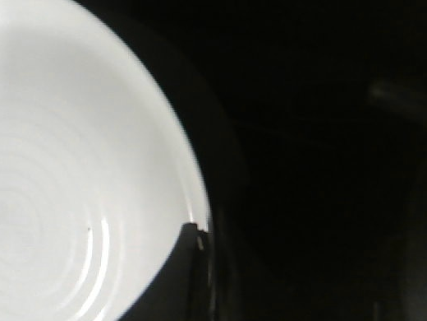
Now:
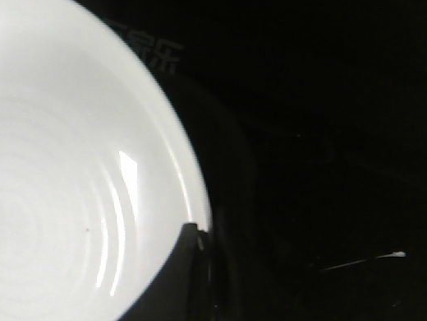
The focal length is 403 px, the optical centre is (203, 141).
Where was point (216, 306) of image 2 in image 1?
on the gripper
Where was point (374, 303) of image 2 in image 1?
out of view
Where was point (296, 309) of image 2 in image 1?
on the gripper
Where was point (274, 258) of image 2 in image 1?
out of view
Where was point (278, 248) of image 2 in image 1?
out of view
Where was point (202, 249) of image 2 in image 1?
on the gripper
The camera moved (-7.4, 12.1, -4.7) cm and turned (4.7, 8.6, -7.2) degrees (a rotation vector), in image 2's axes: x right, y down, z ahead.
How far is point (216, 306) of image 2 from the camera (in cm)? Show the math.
Same point in image 1: it moves with the camera, so can't triangulate
Depth: about 7.9 cm
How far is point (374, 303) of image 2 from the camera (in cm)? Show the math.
Same point in image 1: out of view, so can't triangulate
Depth: about 17.3 cm
